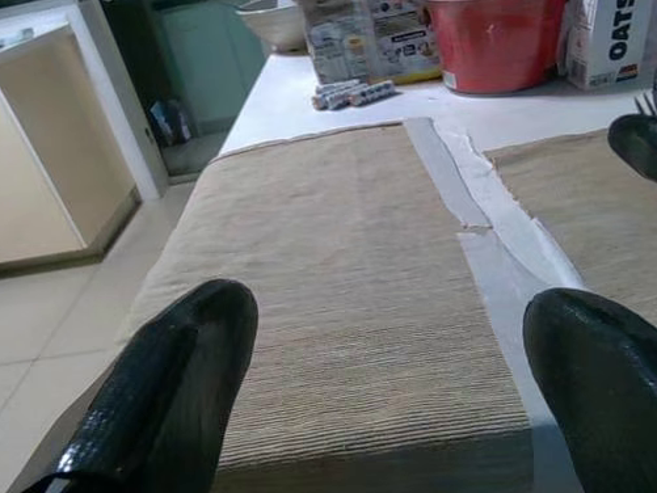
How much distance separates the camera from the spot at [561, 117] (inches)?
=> About 15.4 in from the camera.
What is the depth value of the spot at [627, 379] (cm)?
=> Maybe 6.9 cm.
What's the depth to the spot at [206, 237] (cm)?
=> Its depth is about 33.2 cm.
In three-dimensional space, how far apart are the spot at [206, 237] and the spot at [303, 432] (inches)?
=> Best guess: 6.8 in.
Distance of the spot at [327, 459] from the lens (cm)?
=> Approximately 18.1 cm.
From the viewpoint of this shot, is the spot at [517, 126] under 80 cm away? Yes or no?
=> yes
